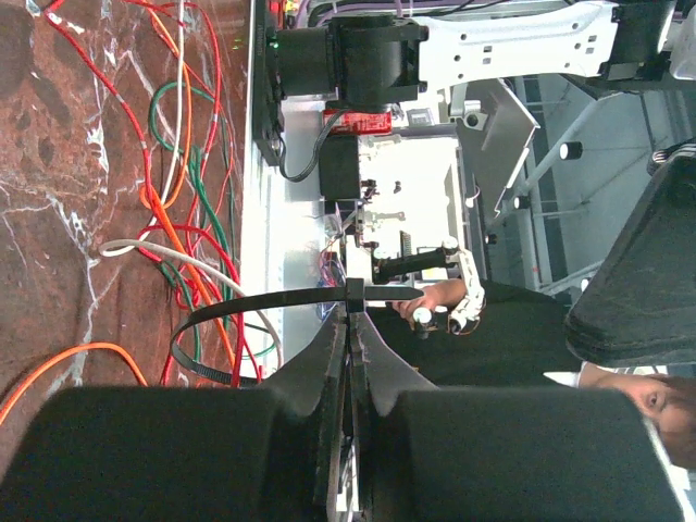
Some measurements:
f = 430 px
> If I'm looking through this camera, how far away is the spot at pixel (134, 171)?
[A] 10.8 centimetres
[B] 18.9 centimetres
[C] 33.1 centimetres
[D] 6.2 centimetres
[B] 18.9 centimetres
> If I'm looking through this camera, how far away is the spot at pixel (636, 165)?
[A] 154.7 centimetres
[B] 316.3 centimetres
[B] 316.3 centimetres
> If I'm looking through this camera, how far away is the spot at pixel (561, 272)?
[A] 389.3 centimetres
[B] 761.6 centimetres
[A] 389.3 centimetres
